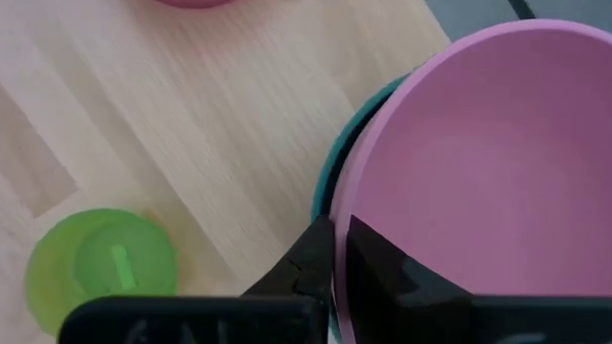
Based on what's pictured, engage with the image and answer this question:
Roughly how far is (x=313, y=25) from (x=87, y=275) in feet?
0.958

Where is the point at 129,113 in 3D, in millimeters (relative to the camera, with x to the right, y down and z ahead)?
(-96, -32, 175)

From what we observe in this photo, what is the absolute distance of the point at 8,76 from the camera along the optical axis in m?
0.294

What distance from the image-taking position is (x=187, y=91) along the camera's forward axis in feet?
0.592

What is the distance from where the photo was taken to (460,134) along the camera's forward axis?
0.136 m

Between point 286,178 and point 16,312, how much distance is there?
11.68 inches

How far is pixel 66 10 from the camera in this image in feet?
0.561

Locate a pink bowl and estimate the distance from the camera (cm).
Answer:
[483, 161], 14.1 cm

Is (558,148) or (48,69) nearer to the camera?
(558,148)

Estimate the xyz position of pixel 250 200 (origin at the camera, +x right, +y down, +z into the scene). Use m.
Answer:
(-0.032, 0.016, 0.185)

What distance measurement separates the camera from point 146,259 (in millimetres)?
308

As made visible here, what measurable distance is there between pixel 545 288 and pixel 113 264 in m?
0.328

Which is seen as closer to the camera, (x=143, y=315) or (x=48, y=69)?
(x=143, y=315)

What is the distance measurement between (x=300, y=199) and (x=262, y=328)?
154 mm

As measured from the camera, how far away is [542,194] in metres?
0.145

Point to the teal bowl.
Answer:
(332, 176)

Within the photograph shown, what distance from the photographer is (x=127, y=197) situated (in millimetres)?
309

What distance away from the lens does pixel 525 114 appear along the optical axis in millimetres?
135

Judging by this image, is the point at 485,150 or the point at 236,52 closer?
the point at 485,150
